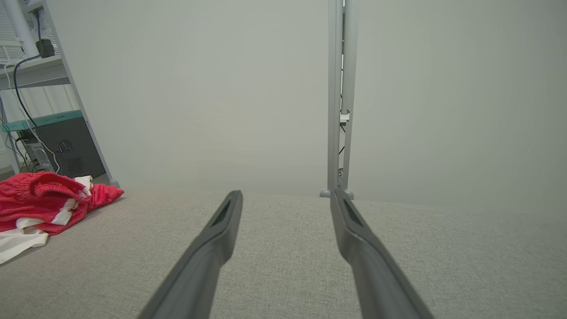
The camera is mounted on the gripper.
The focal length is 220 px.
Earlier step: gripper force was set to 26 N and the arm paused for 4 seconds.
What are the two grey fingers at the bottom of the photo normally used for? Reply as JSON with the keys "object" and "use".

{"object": "gripper fingers", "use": "grasping and holding objects"}

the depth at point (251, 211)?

about 40.5cm

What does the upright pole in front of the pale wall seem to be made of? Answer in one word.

Metal

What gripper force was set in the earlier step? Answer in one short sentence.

The gripper force was set to 26 N.

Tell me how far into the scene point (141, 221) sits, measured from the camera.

about 39.3cm

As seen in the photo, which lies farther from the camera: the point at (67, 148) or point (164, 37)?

the point at (67, 148)

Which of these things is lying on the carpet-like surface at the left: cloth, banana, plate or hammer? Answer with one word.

Cloth

